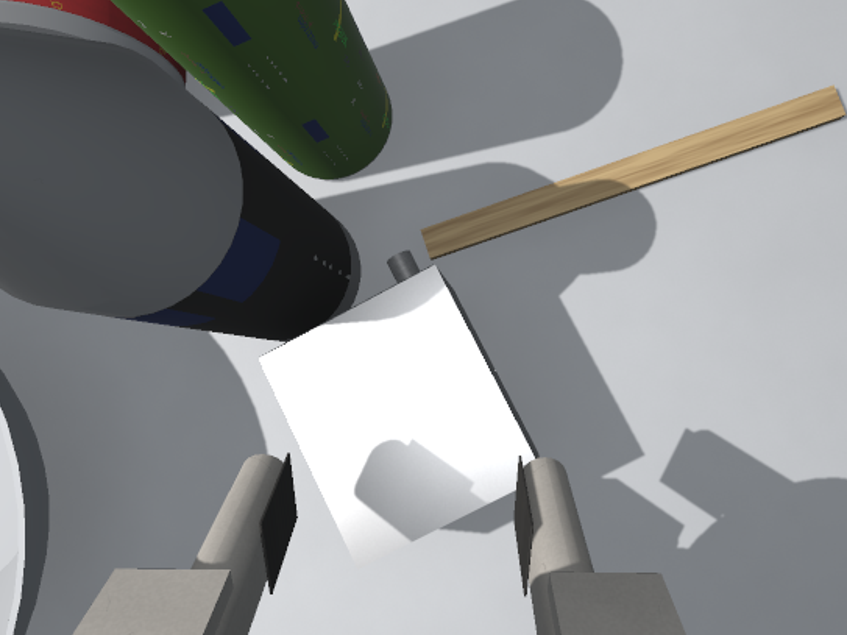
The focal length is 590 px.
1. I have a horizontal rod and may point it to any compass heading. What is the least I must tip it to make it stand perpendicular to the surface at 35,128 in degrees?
25°
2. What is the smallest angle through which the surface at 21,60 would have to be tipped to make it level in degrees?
65°
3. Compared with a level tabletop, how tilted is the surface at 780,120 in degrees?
0°
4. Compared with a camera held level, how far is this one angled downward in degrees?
79°
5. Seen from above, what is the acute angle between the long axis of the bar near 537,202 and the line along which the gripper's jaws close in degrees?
19°
